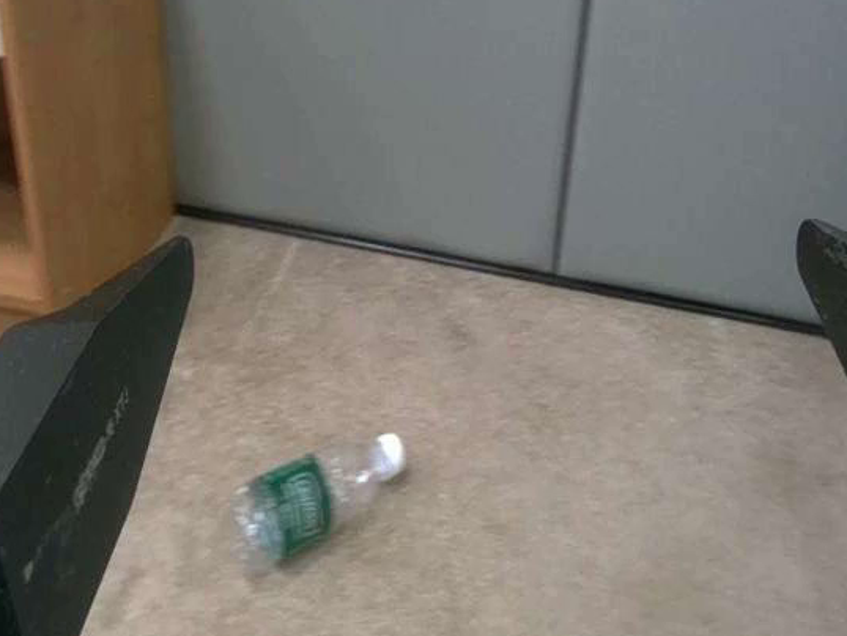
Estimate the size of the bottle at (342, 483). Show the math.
Physical size ≈ 16.8 cm
Endpoints: (241, 535), (404, 453)
Size in the image = sqrt((404 - 241)^2 + (535 - 453)^2) = 182 px
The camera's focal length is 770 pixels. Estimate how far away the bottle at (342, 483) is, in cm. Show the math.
Distance = focal length * physical size / size in the image = 770 * 16.8 / 182 = 71.1 cm
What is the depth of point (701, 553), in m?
0.724
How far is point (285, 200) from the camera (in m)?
1.067
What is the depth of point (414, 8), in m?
0.942
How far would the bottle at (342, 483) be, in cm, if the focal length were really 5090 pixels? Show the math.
Distance = focal length * physical size / size in the image = 5090 * 16.8 / 182 = 469.8 cm
